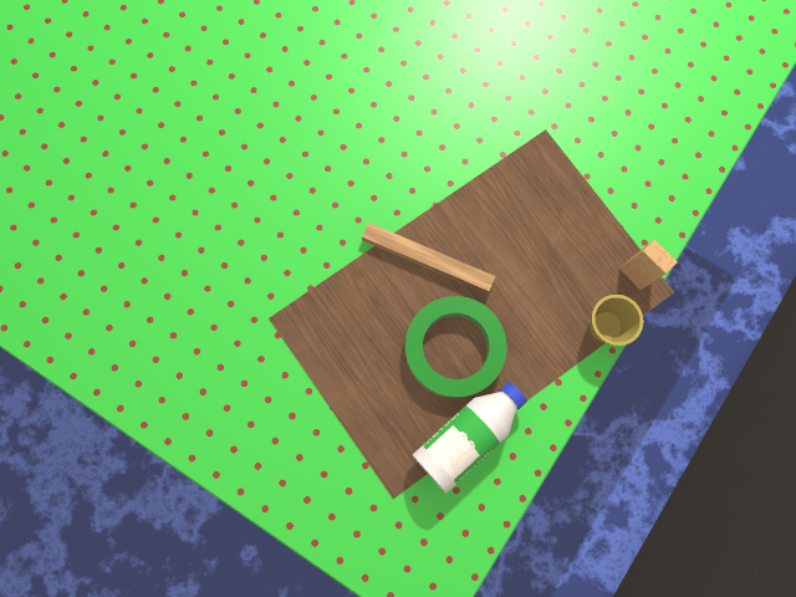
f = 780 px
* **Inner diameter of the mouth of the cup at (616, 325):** 2 in
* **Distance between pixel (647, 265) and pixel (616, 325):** 3 in
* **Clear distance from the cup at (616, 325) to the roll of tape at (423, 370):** 4 in
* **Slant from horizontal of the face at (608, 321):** 1°
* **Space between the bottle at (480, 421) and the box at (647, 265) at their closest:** 8 in
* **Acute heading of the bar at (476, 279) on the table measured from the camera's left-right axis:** 24°
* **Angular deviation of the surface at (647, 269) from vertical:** 0°
